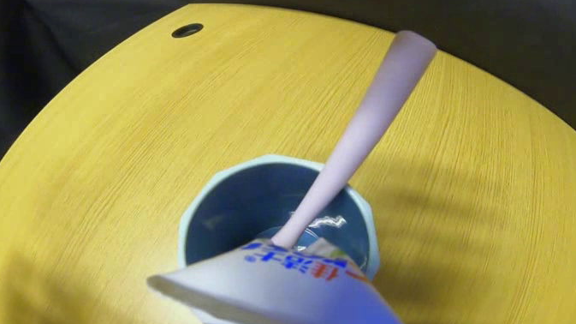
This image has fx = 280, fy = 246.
- point (245, 129) observed depth: 27 cm.
- more distant of point (114, 226) / point (230, 87): Point (230, 87).
- point (90, 242)-point (100, 305) closer to camera: Point (100, 305).
- point (145, 293) depth from viewpoint: 18 cm.
- depth reading for point (322, 82): 31 cm.
- point (322, 82) to point (145, 293) dist: 31 cm.
